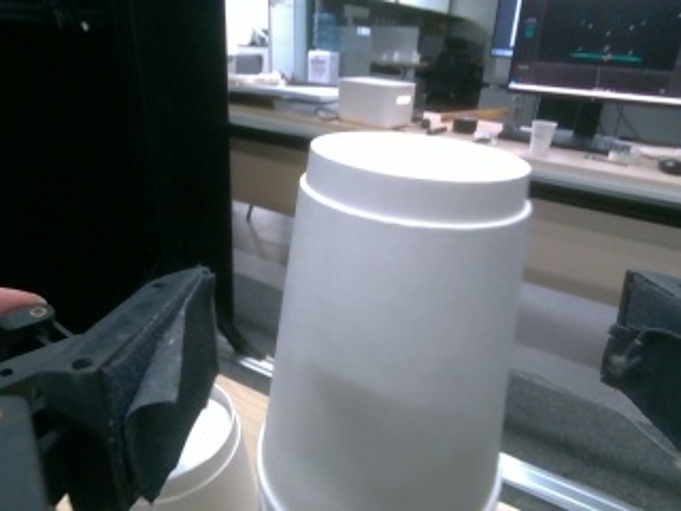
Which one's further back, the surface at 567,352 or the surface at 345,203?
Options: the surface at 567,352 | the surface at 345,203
the surface at 567,352
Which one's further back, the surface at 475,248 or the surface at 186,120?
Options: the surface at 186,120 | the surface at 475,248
the surface at 186,120
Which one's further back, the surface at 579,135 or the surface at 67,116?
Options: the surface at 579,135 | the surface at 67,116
the surface at 579,135
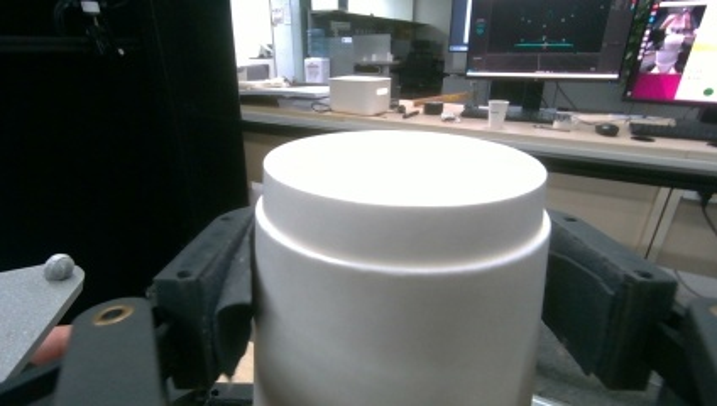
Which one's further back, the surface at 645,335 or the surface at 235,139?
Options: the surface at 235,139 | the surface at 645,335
the surface at 235,139
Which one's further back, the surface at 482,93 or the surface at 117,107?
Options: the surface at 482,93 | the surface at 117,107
the surface at 482,93
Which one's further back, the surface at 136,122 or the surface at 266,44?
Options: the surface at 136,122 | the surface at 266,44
the surface at 266,44
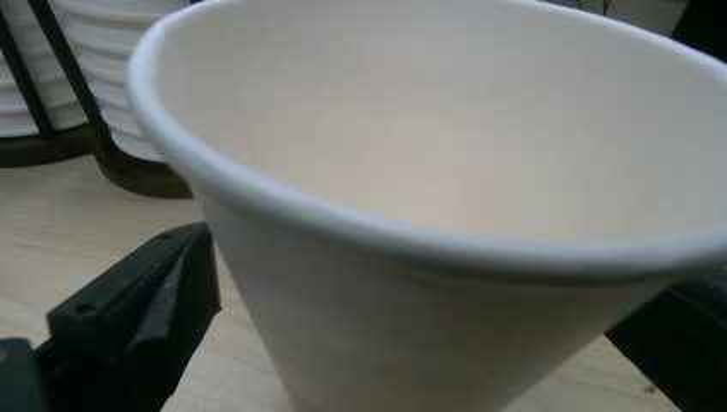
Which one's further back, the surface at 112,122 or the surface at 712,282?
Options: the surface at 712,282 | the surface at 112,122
the surface at 112,122
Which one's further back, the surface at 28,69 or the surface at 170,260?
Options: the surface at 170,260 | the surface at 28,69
the surface at 28,69
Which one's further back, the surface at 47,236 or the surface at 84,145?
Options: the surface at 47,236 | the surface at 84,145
the surface at 84,145
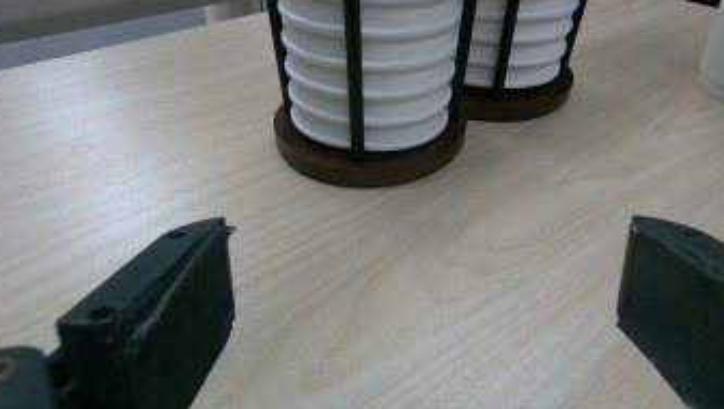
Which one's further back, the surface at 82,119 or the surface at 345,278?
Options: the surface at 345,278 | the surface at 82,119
the surface at 82,119
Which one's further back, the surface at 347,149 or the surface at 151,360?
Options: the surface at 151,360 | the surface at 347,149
the surface at 347,149
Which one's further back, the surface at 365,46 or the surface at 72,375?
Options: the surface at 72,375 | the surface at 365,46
the surface at 365,46
